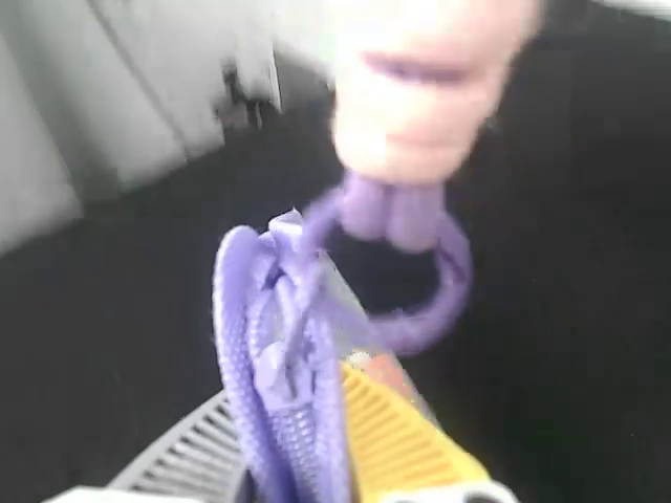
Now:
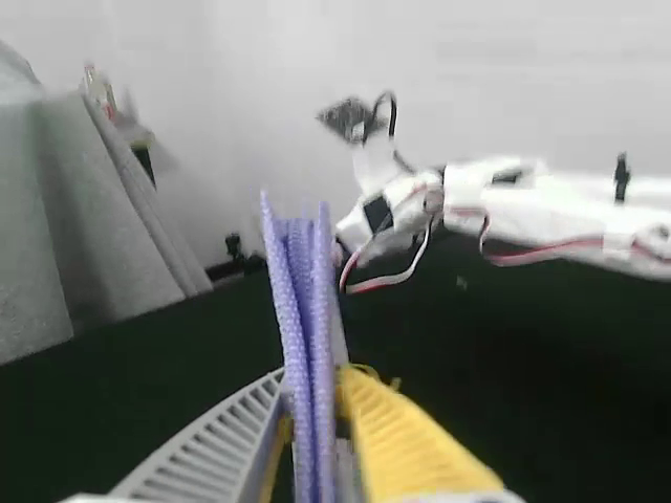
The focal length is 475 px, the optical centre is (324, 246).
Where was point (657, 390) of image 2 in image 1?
out of view
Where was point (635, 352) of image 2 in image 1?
out of view
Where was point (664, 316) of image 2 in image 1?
out of view
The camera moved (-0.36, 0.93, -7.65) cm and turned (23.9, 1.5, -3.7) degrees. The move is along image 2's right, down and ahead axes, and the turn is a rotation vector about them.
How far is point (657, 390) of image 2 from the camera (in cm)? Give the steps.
Same point in image 1: out of view, so can't triangulate
Depth by eye ≈ 39.4 cm
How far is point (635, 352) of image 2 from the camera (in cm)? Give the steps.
Same point in image 1: out of view, so can't triangulate
Depth by eye ≈ 43.8 cm
